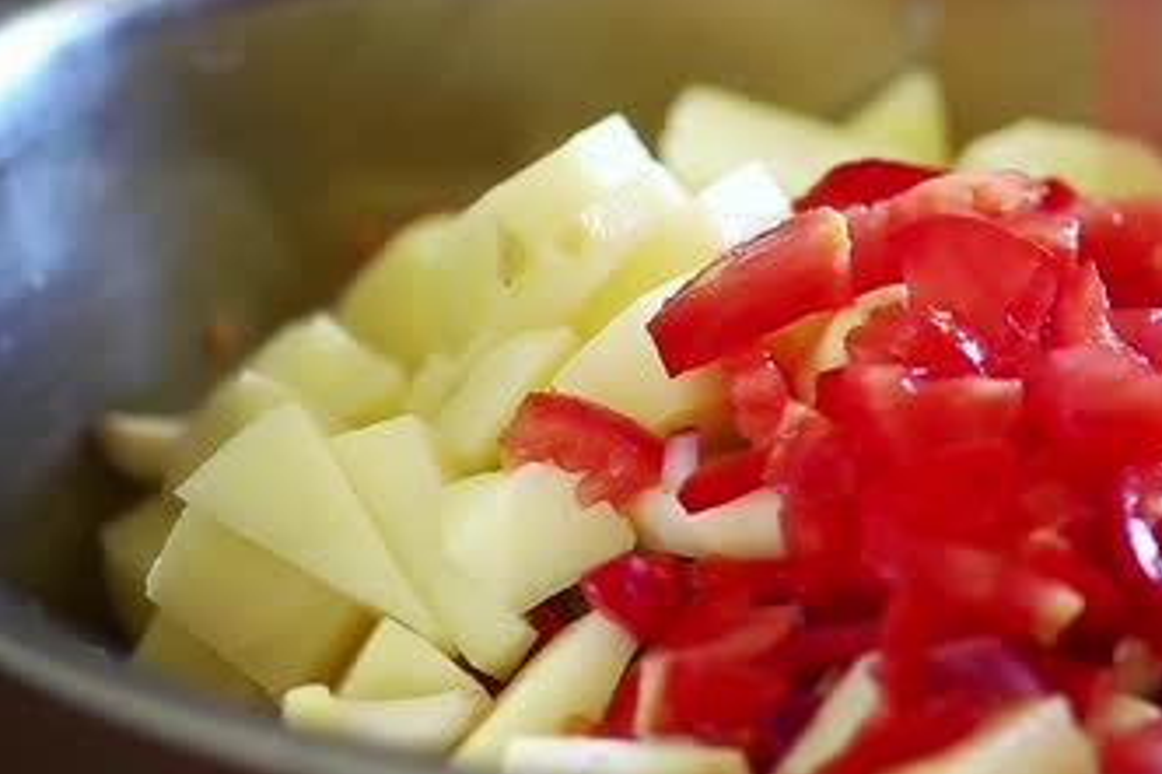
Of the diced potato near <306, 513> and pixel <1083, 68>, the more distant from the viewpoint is pixel <1083, 68>.
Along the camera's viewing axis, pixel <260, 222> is 50.8 cm out.
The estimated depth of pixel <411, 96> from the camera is 51.8 cm.
